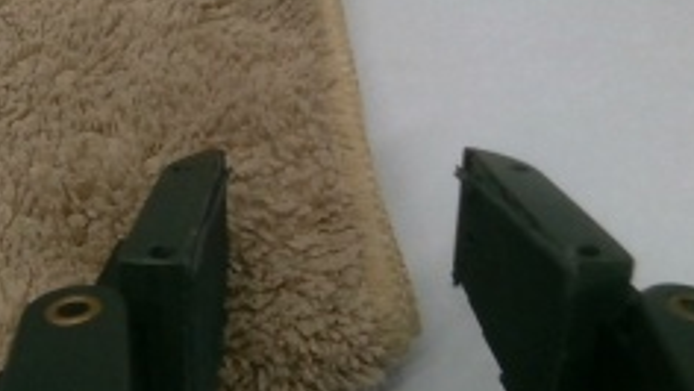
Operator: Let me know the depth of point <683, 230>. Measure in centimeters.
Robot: 13.7 cm
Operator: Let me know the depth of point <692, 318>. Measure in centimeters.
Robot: 6.9 cm
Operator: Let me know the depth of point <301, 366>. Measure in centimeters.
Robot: 9.2 cm
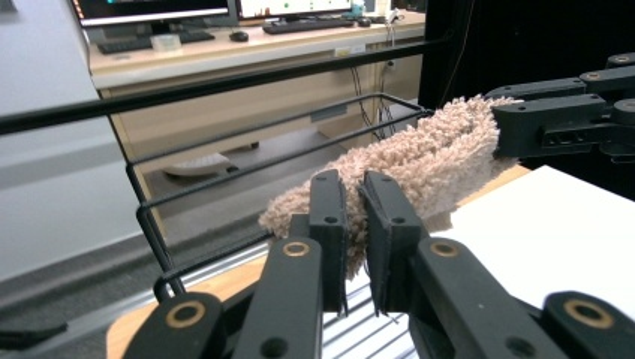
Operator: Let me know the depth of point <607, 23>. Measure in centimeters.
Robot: 109.4 cm
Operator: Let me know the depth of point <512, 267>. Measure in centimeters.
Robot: 44.6 cm
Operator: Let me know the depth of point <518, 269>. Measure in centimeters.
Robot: 44.3 cm
